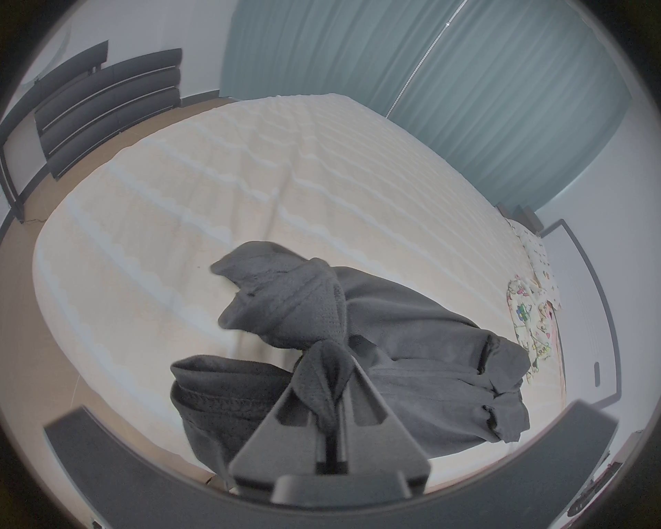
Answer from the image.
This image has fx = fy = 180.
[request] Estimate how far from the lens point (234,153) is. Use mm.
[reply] It's roughly 215 mm from the lens.
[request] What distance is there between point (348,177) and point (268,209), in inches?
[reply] Best guess: 6.7 in.
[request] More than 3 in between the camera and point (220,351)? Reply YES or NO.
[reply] YES
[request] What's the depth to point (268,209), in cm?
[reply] Roughly 19.0 cm.
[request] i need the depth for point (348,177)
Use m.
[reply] Roughly 0.293 m.
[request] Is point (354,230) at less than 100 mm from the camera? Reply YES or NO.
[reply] NO
